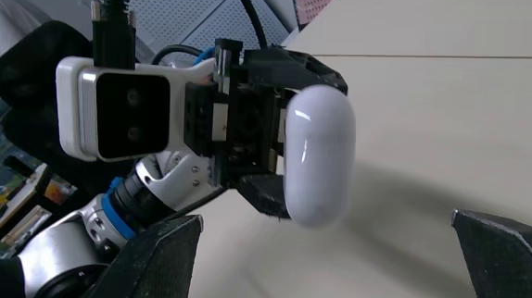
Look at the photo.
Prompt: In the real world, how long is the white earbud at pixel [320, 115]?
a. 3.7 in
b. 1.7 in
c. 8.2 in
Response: b

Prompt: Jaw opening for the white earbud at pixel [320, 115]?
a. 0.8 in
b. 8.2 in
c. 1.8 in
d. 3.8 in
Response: a

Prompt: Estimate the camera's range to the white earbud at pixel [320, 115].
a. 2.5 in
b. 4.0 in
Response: b

